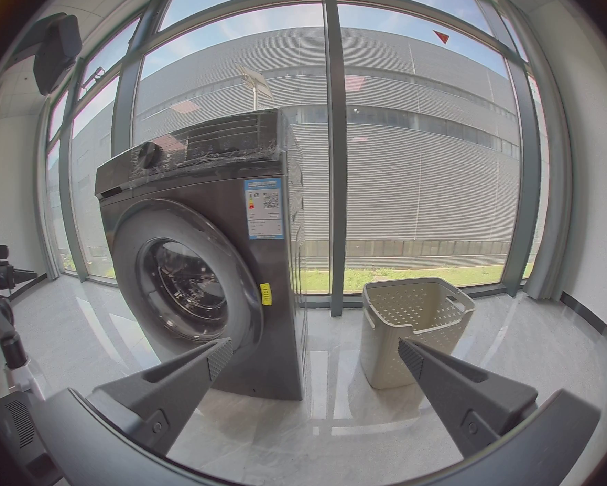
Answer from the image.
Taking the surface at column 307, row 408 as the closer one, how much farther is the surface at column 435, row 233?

17.1 inches

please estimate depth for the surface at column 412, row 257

37.5 inches

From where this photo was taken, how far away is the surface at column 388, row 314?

26.1 inches

